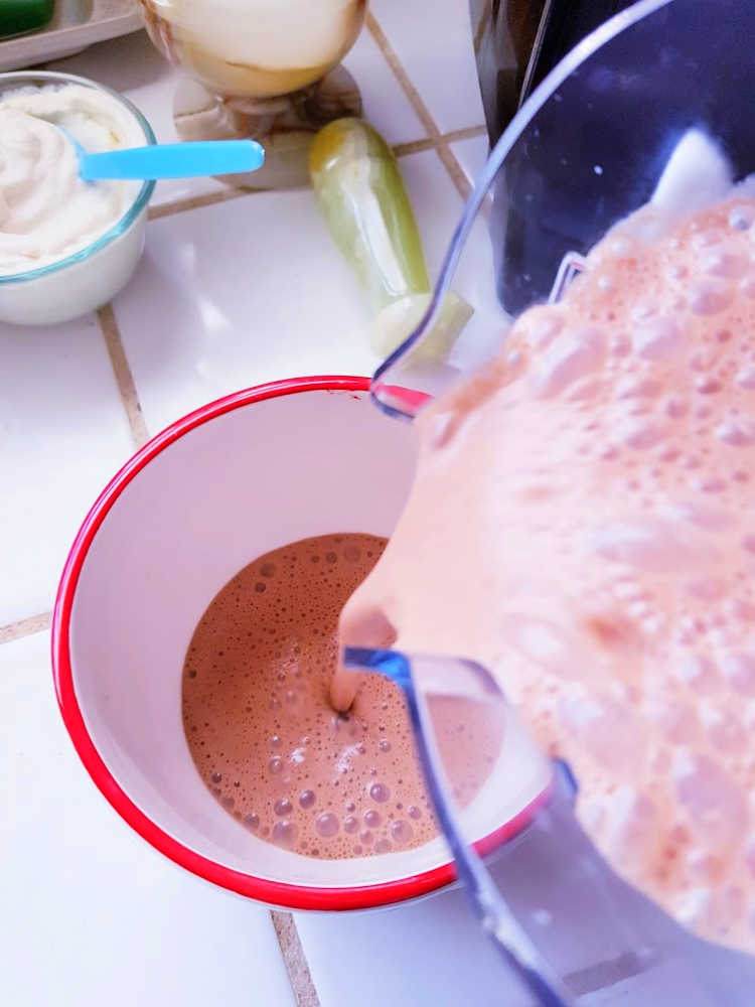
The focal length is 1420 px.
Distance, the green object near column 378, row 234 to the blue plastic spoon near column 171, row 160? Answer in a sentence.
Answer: I'd say 7.7 centimeters.
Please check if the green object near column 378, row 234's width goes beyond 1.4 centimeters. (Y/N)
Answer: Y
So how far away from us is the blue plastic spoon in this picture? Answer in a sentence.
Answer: The blue plastic spoon sits about 49.9 centimeters away.
